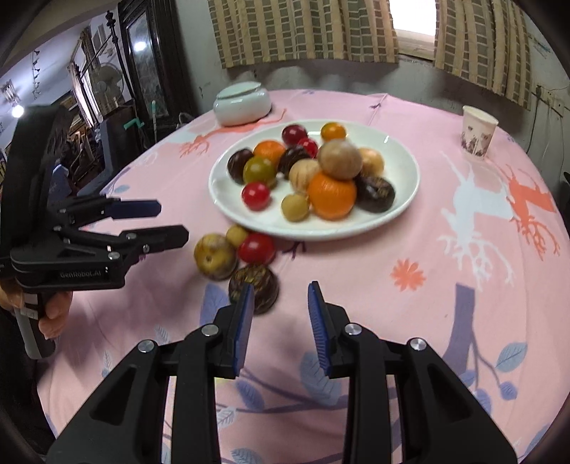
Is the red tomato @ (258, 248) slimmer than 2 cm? no
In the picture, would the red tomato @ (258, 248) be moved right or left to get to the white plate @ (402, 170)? right
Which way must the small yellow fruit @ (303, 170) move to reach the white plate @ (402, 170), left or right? right
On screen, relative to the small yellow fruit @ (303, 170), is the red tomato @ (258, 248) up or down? down
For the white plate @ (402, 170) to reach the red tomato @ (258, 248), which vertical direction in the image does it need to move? down
